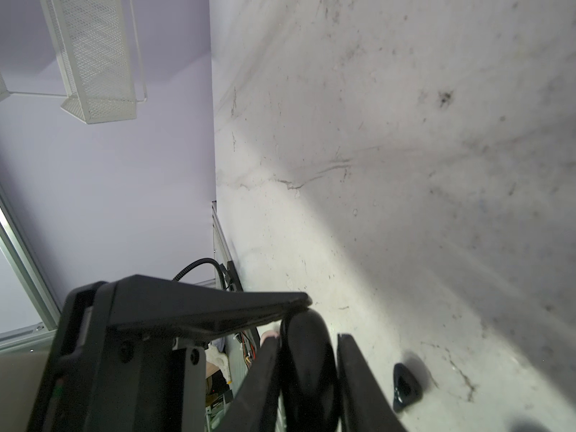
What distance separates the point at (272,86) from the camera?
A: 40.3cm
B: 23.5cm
B
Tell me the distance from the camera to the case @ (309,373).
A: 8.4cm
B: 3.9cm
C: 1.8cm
A
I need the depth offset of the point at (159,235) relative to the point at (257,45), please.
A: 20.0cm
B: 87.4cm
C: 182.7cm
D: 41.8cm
D
